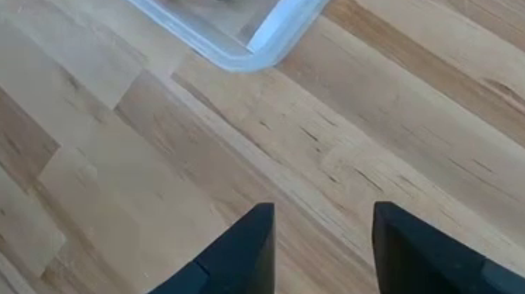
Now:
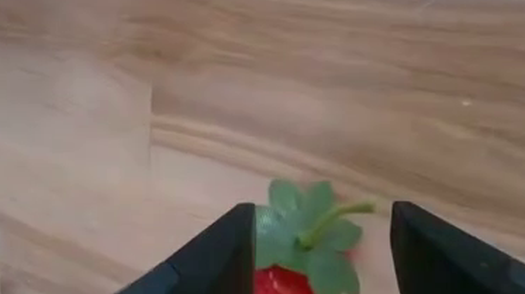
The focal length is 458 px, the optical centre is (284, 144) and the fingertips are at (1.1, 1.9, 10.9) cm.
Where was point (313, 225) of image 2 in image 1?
out of view
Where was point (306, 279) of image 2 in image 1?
out of view
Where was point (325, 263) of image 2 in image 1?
out of view
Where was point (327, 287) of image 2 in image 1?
out of view
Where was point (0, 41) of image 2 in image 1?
[150, 143]
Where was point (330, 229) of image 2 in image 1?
out of view
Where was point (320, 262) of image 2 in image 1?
out of view
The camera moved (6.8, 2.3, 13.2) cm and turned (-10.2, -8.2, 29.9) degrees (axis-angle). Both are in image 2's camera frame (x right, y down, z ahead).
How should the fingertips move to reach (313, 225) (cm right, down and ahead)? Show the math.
Same point in image 1: out of view, so can't triangulate
Depth ≈ 12.8 cm
Right of the camera = (x - centre x) * depth / focal length = (313 - 284) * 12.8 / 458 = 0.8 cm
Down from the camera = (y - centre y) * depth / focal length = (225 - 144) * 12.8 / 458 = 2.3 cm
Offset = (right, down, depth) - fingertips = (0.8, 2.3, 12.8) - (1.1, 1.9, 10.9) = (-0.3, 0.4, 1.9) cm
Between the fingers? no
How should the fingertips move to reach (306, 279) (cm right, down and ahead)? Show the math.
Same point in image 1: out of view, so can't triangulate
Depth ≈ 12.1 cm
Right of the camera = (x - centre x) * depth / focal length = (306 - 284) * 12.1 / 458 = 0.6 cm
Down from the camera = (y - centre y) * depth / focal length = (279 - 144) * 12.1 / 458 = 3.6 cm
Offset = (right, down, depth) - fingertips = (0.6, 3.6, 12.1) - (1.1, 1.9, 10.9) = (-0.5, 1.7, 1.2) cm
Between the fingers? no
